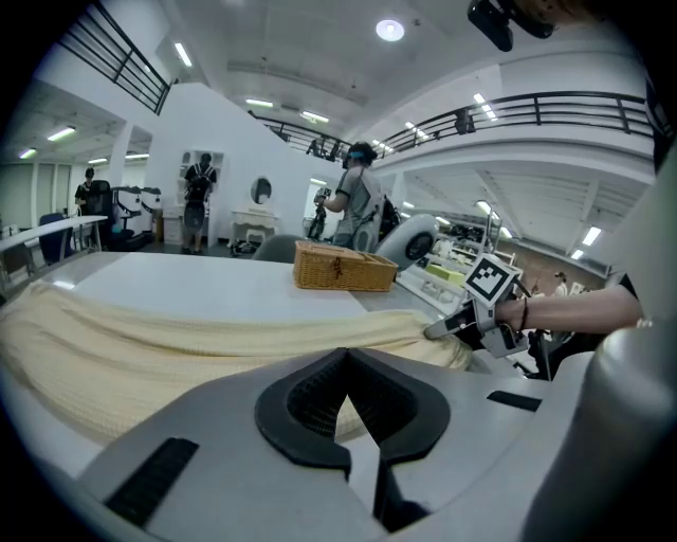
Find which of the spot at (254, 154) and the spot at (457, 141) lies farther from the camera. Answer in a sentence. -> I think the spot at (254, 154).
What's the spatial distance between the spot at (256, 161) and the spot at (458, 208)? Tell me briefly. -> Around 5.33 m, point to point.
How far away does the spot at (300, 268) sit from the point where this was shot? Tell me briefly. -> Somewhere near 0.39 m.
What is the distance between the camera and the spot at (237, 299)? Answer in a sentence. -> It's roughly 0.29 m from the lens.
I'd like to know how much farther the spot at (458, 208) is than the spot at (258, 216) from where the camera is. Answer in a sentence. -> The spot at (458, 208) sits 0.92 m further back.
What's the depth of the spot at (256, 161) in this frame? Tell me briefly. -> 2.83 m from the camera.
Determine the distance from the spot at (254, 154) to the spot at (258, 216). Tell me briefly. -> Best guess: 1.43 m.
